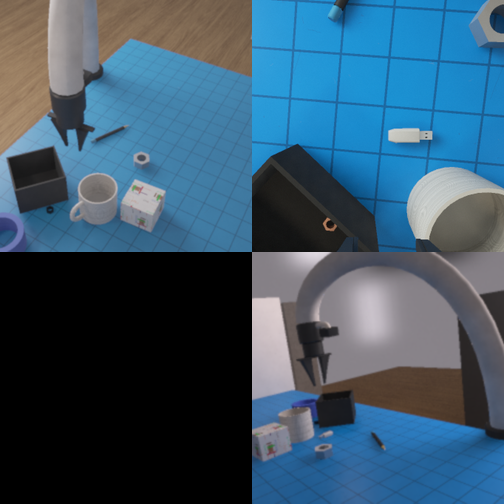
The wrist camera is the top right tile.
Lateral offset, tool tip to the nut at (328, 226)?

44 mm left to line up with the nut at (328, 226).

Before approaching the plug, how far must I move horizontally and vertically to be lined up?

Correction is 33 mm right and 38 mm up.

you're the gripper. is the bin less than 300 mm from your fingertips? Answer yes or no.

yes

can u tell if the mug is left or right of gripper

right

